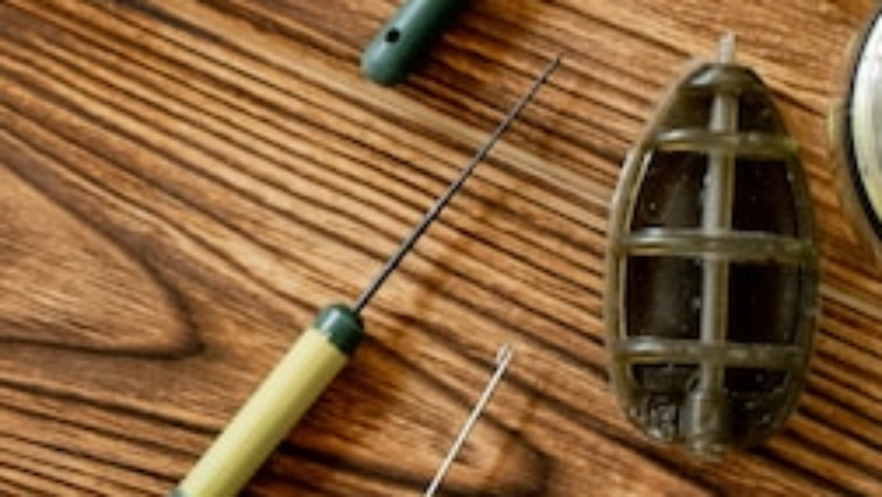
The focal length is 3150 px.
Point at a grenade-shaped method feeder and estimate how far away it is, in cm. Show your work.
Position in the image: (712, 267)
Endpoints: (705, 456), (722, 40)
Apparent span = √((722 − 705)² + (456 − 40)²) = 416 px
True span ≈ 5.6 cm
Depth = focal length × true span / apparent span = 3150 × 5.6 / 416 = 42.4 cm
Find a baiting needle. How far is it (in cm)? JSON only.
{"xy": [264, 421], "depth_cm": 43.2}
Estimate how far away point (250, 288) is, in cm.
44.2
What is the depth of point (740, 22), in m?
0.441
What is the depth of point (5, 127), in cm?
44.5
